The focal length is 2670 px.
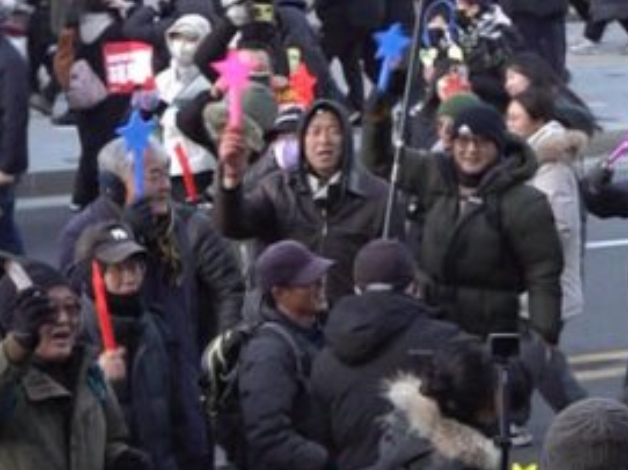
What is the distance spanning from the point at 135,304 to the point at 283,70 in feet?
18.8

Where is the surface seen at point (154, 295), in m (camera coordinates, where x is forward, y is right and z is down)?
(8.26, -0.49, 0.18)

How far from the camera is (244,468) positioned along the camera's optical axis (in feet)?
25.5

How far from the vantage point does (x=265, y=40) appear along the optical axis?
13.3m

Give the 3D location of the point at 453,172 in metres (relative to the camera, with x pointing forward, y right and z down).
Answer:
(9.29, 0.48, -0.22)

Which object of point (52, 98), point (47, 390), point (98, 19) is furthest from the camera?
point (52, 98)

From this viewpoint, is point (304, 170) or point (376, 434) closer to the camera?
point (376, 434)

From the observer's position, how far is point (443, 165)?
934cm

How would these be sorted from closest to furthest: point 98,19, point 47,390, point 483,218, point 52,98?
point 47,390, point 483,218, point 98,19, point 52,98

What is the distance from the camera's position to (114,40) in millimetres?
15153

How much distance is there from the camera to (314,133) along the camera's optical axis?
9.66 m

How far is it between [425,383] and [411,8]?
1423cm

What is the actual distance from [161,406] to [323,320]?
559 mm

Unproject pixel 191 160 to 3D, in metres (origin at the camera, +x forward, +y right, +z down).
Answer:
(11.81, -0.54, -0.33)

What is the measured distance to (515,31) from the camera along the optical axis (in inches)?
800

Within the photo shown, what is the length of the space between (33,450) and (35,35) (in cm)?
1390

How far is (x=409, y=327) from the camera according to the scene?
289 inches

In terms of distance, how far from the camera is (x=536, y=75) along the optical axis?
1055 cm

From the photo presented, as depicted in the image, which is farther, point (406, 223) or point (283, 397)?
point (406, 223)

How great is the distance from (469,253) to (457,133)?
1.38ft

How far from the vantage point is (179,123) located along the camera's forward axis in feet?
37.8

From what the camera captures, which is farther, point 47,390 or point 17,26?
point 17,26

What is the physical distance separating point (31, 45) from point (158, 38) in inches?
180
